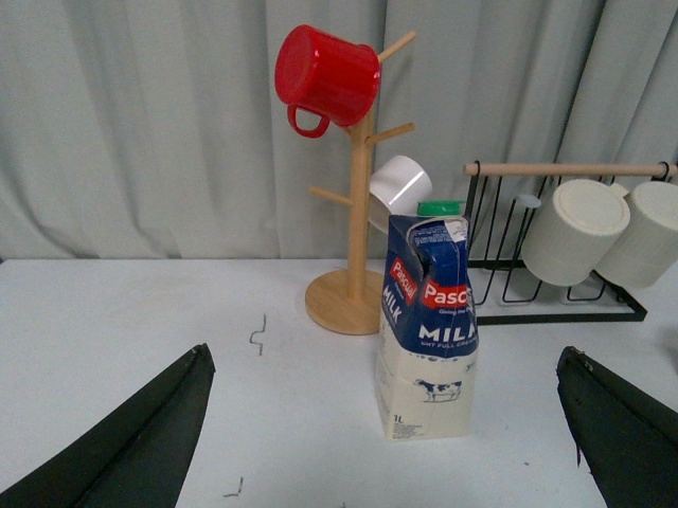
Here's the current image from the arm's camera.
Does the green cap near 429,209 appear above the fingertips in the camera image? Yes
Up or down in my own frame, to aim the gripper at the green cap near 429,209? down
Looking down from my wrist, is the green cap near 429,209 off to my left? No
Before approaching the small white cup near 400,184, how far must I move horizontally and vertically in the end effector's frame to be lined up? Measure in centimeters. right 6.0, down 9.0
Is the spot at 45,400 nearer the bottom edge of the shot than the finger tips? Yes
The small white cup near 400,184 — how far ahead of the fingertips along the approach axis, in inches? 14.4
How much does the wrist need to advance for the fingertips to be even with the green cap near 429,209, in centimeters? 19.9
